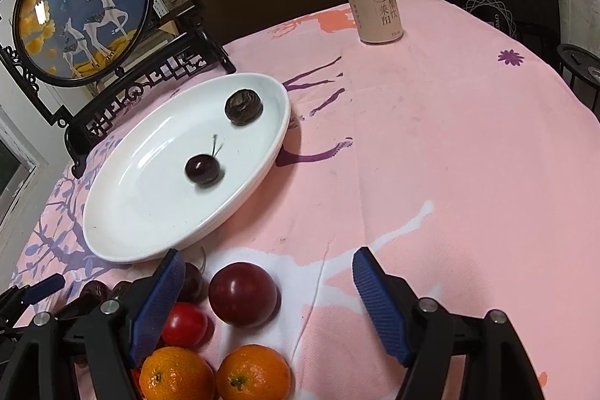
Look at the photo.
the red plum vs the pink floral cloth, which is further away That would be the pink floral cloth.
Which one is more in the foreground, the black-framed round deer screen or the dark wrinkled fruit? The dark wrinkled fruit is nearer.
Distance between the cherry near (202, 169) and the drink can near (375, 8) please
[cm] Approximately 28.2 cm.
the small tomato or the white plate nearer to camera Pretty sure it's the small tomato.
